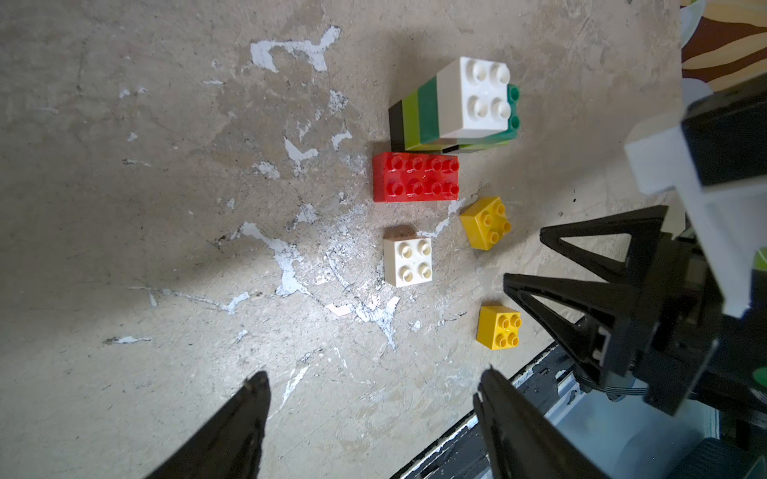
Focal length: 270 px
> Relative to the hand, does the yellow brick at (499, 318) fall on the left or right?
right
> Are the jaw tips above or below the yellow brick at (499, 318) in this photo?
below
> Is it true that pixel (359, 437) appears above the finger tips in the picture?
no
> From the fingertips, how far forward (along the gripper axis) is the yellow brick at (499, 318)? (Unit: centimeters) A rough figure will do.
12 cm
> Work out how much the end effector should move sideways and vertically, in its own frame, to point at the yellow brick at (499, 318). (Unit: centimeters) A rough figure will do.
11 cm to the right and 8 cm down
